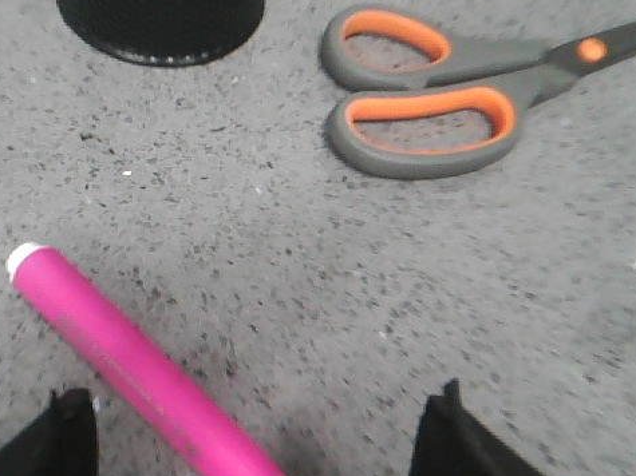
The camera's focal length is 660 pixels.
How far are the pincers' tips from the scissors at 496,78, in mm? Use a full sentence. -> Right now, the scissors at 496,78 is 185 mm from the gripper tips.
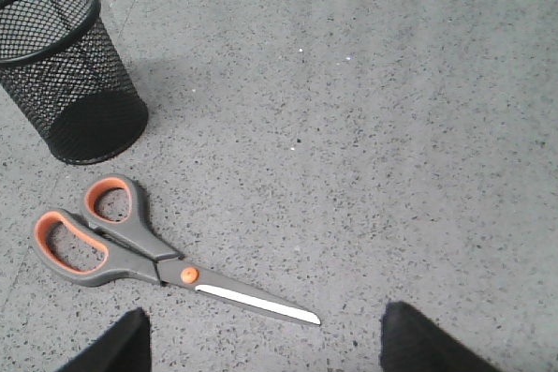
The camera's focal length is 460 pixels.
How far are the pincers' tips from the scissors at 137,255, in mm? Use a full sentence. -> Right now, the scissors at 137,255 is 184 mm from the gripper tips.
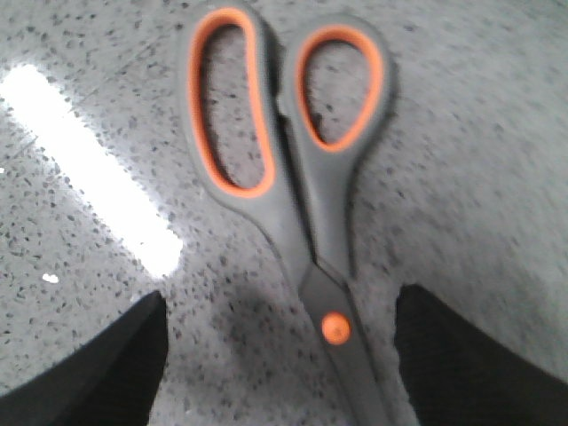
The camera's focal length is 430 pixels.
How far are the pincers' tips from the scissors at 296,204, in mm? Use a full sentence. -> Right now, the scissors at 296,204 is 49 mm from the gripper tips.
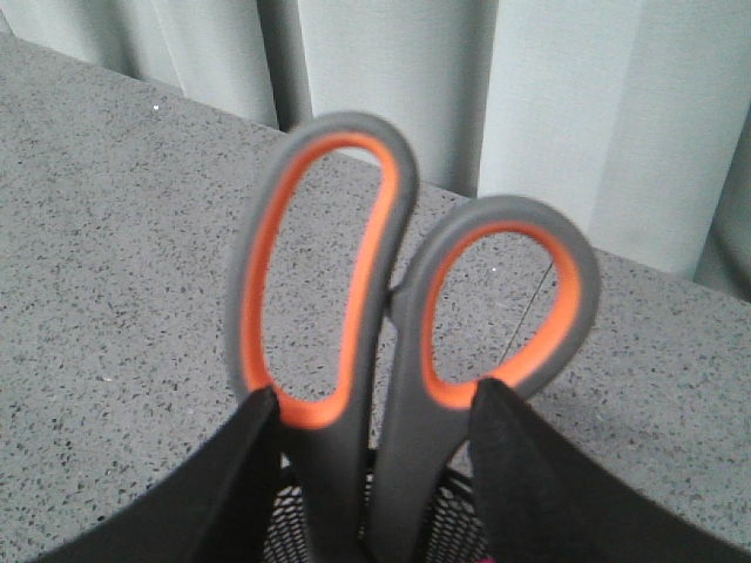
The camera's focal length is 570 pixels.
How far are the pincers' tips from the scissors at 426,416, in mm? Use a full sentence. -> Right now, the scissors at 426,416 is 12 mm from the gripper tips.
